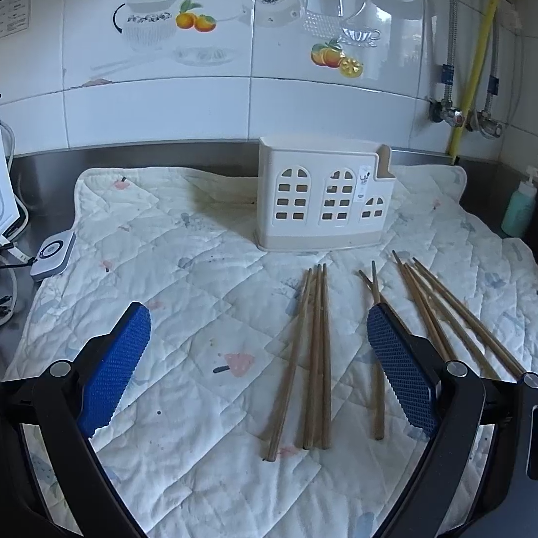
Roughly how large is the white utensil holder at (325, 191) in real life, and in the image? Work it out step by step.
Actual span ~ 16.0 cm
Opposite edges: (324, 249), (327, 137)
Span in the image = sqrt((327 - 324)**2 + (249 - 137)**2) = 112 px
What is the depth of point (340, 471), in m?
0.157
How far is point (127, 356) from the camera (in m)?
0.087
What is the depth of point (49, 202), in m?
0.479
